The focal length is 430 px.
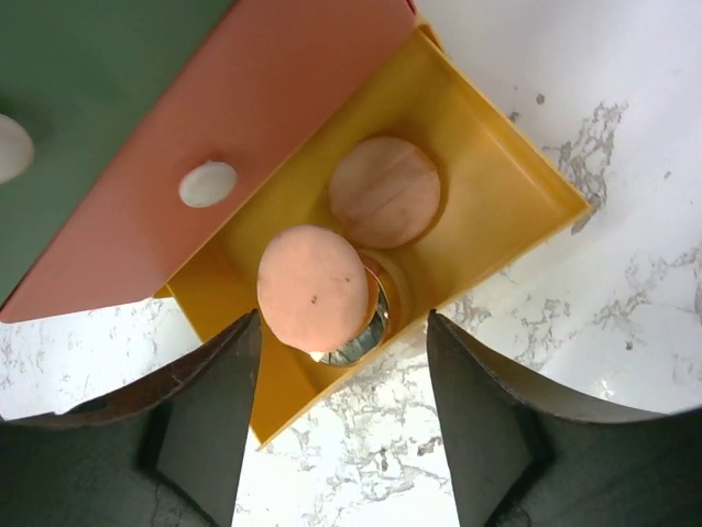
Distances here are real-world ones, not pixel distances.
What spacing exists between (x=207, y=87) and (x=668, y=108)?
0.196 m

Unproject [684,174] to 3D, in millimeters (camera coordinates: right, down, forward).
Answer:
(147, -39, 189)

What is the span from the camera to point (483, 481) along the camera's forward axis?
9.1cm

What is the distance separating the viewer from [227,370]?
0.108m

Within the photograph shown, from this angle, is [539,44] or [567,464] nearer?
[567,464]

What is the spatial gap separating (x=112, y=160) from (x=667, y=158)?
221 millimetres

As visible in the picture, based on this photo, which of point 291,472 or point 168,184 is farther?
point 291,472

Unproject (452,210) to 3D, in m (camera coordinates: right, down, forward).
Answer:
(0.054, -0.028, 0.229)

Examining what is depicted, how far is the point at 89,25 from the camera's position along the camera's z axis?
0.088 metres

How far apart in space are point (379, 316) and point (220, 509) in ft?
0.367

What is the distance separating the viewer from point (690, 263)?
0.619ft

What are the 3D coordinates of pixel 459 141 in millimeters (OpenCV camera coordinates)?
(57, -64, 226)

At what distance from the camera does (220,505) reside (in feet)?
0.337

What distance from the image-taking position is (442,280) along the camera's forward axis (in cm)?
23.3

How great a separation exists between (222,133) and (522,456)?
0.126 meters

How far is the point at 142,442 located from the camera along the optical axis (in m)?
0.065

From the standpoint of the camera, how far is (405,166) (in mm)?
223

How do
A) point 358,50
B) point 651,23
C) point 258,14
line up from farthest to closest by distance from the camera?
point 651,23
point 358,50
point 258,14

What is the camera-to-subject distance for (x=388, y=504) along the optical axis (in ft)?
0.830

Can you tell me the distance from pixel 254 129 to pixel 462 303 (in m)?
0.141

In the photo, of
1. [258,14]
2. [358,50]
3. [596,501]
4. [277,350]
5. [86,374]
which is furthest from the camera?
[86,374]

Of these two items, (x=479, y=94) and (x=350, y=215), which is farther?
(x=350, y=215)

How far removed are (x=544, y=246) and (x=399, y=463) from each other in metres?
0.146
